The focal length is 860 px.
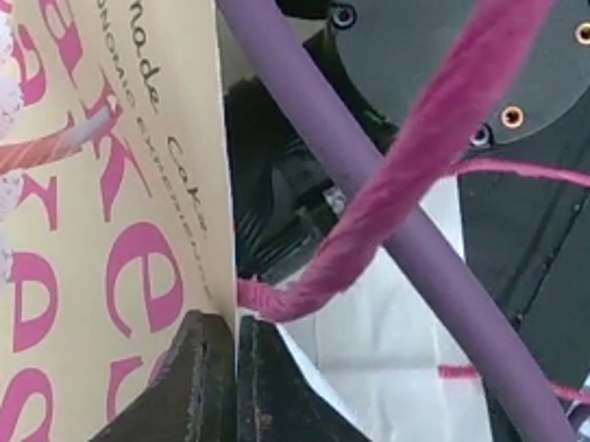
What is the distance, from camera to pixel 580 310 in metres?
0.426

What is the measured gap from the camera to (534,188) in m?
0.428

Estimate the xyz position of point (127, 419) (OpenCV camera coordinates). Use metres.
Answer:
(-0.019, 0.023, 0.096)

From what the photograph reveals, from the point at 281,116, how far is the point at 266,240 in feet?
0.114

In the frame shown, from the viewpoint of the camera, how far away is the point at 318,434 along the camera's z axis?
92 millimetres

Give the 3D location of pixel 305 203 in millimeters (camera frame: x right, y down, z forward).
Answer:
(3, -5, 240)

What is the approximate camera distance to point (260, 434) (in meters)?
0.092

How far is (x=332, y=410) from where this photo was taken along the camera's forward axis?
0.101m

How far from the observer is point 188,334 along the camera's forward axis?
0.435 feet

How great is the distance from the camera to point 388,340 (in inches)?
12.15

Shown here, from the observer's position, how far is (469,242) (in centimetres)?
42.6

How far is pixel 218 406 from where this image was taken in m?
0.106

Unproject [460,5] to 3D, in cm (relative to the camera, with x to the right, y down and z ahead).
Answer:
(3.2, -4.2, 17.0)
